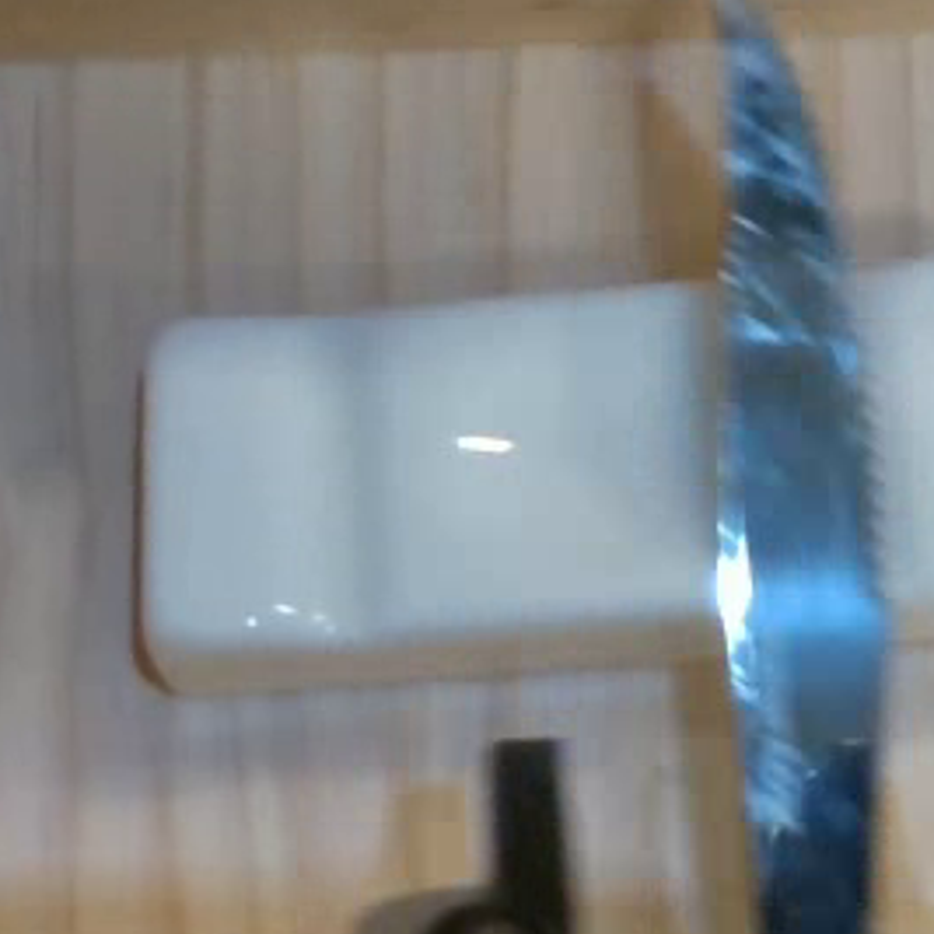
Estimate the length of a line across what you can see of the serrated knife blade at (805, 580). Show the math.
Physical size ≈ 1.8 cm
Opposite edges: (718, 580), (883, 580)
Size in the image = 883 − 718 = 165 px
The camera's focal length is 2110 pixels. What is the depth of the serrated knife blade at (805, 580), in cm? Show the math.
Distance = focal length × physical size ÷ size in the image = 2110 × 1.8 ÷ 165 = 23.0 cm
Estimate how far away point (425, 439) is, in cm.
24.4
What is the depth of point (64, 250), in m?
0.272
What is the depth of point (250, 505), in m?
0.243
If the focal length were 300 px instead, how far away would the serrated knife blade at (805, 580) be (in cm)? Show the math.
Distance = focal length × physical size ÷ size in the image = 300 × 1.8 ÷ 165 = 3.3 cm
